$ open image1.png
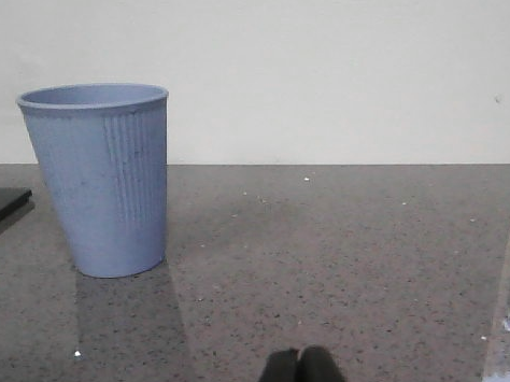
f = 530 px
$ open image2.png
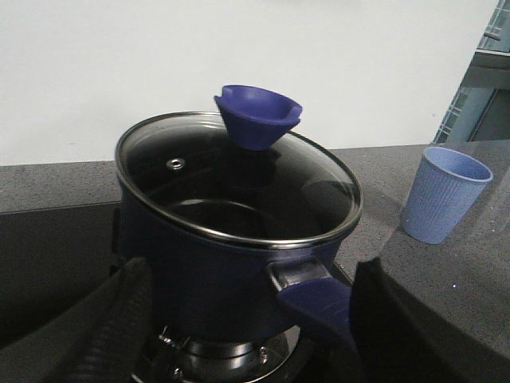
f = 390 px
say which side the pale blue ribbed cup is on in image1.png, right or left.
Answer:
left
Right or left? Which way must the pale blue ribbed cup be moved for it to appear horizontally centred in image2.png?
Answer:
left
